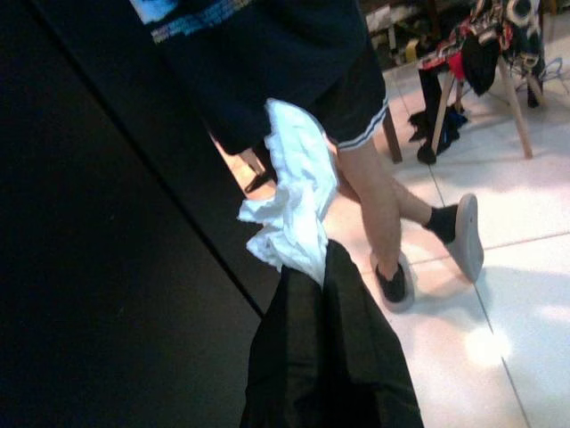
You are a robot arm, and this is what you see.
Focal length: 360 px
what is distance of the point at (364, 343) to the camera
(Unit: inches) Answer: It's 2.5 inches away.
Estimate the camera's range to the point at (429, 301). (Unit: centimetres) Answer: 104.1 centimetres from the camera.
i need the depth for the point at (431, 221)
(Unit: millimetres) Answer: I'd say 958 millimetres.
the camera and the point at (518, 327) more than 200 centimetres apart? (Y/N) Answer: N
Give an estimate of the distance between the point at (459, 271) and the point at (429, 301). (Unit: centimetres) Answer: Best guess: 13.6 centimetres.
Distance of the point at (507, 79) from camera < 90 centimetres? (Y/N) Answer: N
